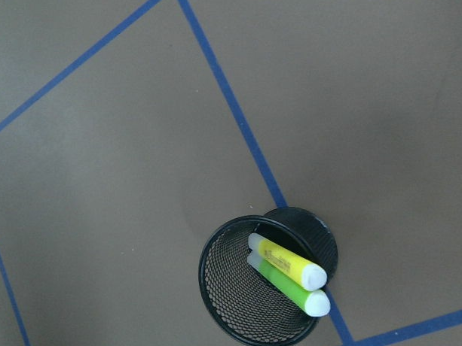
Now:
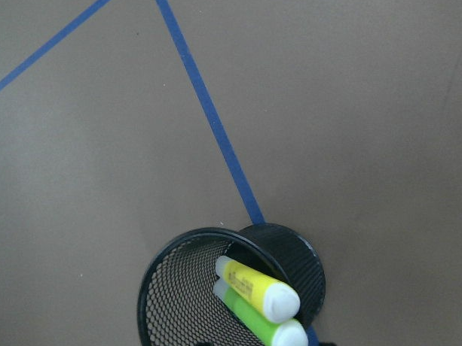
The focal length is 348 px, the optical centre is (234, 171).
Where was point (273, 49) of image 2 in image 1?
[292, 61]
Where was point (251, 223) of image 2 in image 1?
[276, 206]
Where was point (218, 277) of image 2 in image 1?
[250, 250]
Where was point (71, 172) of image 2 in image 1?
[118, 165]
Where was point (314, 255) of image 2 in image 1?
[328, 232]
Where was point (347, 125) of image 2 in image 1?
[354, 127]
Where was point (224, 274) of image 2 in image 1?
[259, 250]
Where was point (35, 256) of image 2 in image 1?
[89, 236]
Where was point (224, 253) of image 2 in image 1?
[255, 230]
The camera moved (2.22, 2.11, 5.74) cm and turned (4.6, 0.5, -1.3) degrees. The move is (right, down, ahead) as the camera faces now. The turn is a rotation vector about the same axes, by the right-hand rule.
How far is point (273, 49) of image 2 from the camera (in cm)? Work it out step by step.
Same point in image 1: (292, 61)
Lens distortion: small
Corrected for the turn = (292, 61) rotated by (-4.6, -0.5, 1.3) degrees = (290, 92)
Disparity in y = 92 - 49 = 43 px
Pixels from centre = 92 - 171 = -79 px
Depth = (focal length · move down - pixels from centre · move ahead) / disparity = (348 · 2.11 - (-79) · 5.74) / 43 = (734.28 - (-453.46)) / 43 = 1187.74 / 43 = 27.6 cm
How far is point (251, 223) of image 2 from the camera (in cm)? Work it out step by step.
Same point in image 1: (276, 206)
Lens distortion: small
Corrected for the turn = (276, 206) rotated by (-4.6, -0.5, 1.3) degrees = (272, 235)
Disparity in x = 272 - 251 = 21 px
Pixels from centre = 272 - 234 = 38 px
Depth = (focal length · move right - pixels from centre · move ahead) / disparity = (348 · 2.22 - 38 · 5.74) / 21 = (772.56 - 218.12) / 21 = 554.44 / 21 = 26.4 cm
